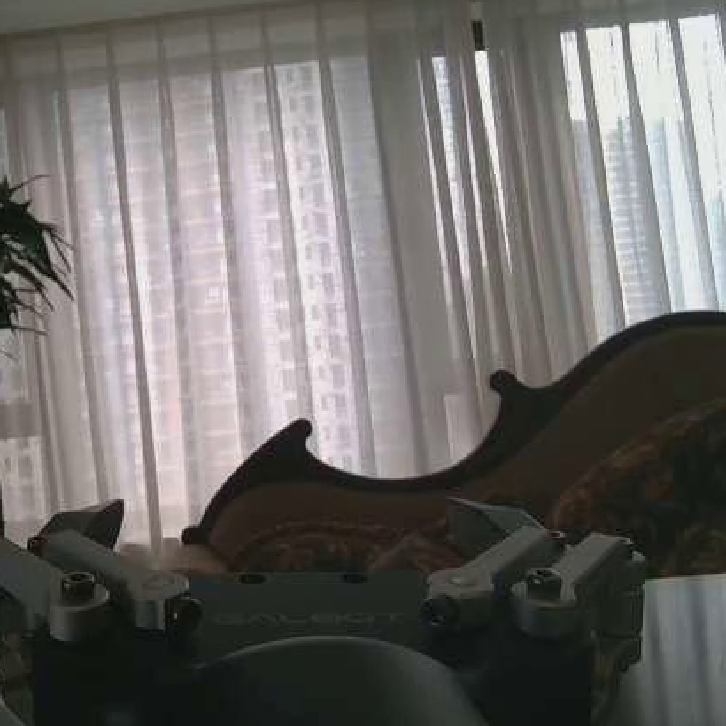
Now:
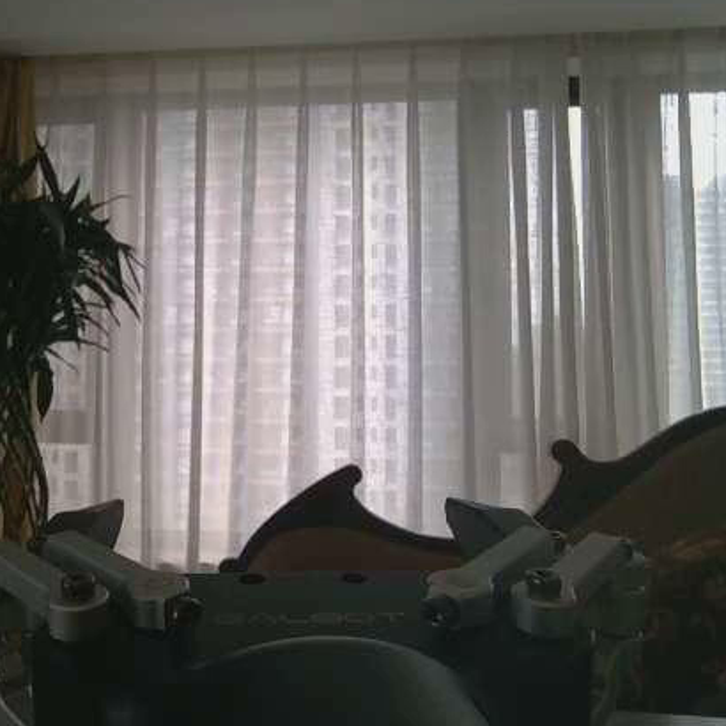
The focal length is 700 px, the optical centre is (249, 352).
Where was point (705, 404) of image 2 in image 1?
[628, 322]
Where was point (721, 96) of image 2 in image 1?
[615, 30]
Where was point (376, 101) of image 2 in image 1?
[287, 63]
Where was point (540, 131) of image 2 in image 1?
[450, 78]
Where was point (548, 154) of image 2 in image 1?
[459, 100]
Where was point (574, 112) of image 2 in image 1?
[480, 56]
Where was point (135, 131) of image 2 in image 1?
[47, 111]
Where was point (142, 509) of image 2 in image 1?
[99, 493]
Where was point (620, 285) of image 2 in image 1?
[540, 221]
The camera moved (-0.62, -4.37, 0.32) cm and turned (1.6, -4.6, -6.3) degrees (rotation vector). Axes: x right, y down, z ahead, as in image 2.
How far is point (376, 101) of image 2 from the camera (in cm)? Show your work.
Match in image 1: (287, 63)
Lens distortion: small
Corrected for the turn = (287, 63) rotated by (-1.6, 4.6, 6.3) degrees = (373, 92)
Shift in y = 92 - 101 = -9 px, too small to triangulate
Estimated depth: about 247.2 cm
